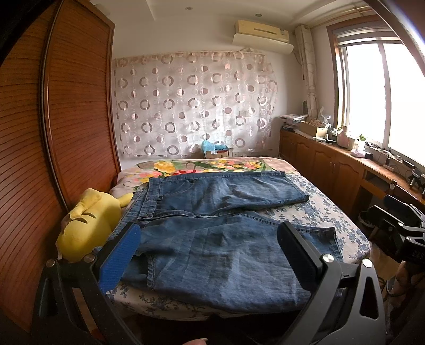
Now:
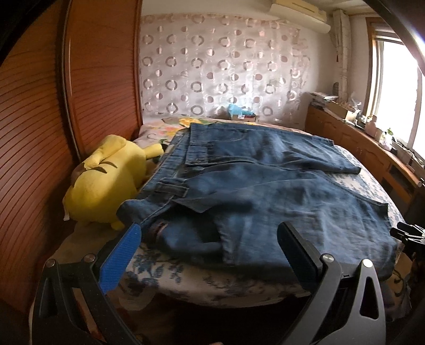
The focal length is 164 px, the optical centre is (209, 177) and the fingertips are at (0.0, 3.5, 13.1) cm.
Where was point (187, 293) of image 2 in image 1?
[130, 304]
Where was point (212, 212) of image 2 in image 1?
[147, 255]
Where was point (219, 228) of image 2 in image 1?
[149, 266]
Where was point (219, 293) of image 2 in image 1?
[148, 306]
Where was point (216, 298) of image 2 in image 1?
[149, 309]
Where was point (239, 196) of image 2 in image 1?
[162, 245]
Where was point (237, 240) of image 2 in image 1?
[157, 273]
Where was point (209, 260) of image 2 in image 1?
[142, 285]
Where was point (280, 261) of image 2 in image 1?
[184, 288]
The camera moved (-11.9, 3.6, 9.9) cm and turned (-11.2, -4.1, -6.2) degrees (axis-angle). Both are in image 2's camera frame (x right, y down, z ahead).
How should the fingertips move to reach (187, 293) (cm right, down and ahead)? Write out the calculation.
Match in image 1: (130, 304)
Lens distortion: too large to triangulate
Depth by eye ≈ 14.5 cm
Right of the camera ≈ -2.3 cm
Down from the camera ≈ 12.7 cm
From the fingertips = (right, down, depth) − fingertips = (-2.3, 12.7, 14.5) − (0.0, 3.5, 13.1) = (-2.3, 9.2, 1.4) cm
Between the fingers? no
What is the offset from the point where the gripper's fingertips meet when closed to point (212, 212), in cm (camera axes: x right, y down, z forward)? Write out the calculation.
Match in image 1: (147, 255)
Lens distortion: too large to triangulate
Depth by eye ≈ 21.5 cm
Right of the camera ≈ 0.5 cm
Down from the camera ≈ 4.7 cm
From the fingertips = (right, down, depth) − fingertips = (0.5, 4.7, 21.5) − (0.0, 3.5, 13.1) = (0.5, 1.2, 8.4) cm
Between the fingers? no
